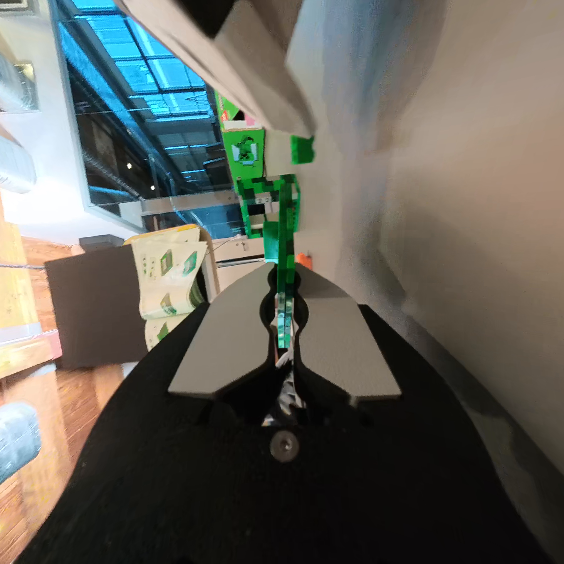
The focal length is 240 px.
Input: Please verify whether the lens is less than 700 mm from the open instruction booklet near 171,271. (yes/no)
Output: Yes.
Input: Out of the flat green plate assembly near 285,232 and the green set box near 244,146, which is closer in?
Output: The flat green plate assembly.
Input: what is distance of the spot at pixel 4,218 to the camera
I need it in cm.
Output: 243 cm.
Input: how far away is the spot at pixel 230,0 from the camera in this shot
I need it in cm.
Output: 7 cm.
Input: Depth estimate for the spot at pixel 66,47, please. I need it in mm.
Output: 3012 mm.
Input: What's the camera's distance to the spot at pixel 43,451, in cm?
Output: 242 cm.
